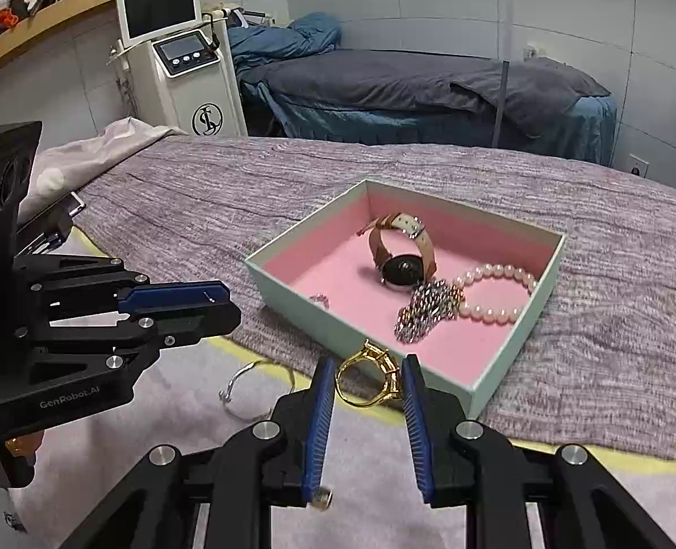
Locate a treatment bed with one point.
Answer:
(428, 92)

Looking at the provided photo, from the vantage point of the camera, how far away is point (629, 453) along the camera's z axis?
12.3 centimetres

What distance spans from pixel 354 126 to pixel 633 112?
3.487 feet

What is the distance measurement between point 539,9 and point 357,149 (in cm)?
119.2

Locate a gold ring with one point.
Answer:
(383, 367)

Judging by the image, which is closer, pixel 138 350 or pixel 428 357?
pixel 138 350

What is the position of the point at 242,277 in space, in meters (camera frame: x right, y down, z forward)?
(-0.095, 0.003, 0.335)

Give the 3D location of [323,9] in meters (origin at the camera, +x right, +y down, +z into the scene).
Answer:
(-0.142, -1.762, 1.828)

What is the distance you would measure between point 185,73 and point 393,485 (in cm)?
131.5

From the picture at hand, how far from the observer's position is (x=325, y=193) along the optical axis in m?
0.41

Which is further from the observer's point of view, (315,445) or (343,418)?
(343,418)

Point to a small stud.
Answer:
(321, 498)

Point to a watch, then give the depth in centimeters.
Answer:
(405, 268), 28.0 centimeters

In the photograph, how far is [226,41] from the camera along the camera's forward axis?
3.435 feet

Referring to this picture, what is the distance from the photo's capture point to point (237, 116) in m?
1.26

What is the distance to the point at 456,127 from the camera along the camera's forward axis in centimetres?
78.8

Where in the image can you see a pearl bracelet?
(496, 293)

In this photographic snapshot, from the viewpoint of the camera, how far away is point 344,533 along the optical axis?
0.14m

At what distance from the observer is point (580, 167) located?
0.36 metres

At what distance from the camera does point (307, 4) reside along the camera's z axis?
1.90 m

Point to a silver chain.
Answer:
[425, 310]

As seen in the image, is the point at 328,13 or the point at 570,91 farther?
the point at 328,13

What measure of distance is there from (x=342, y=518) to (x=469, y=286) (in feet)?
0.63
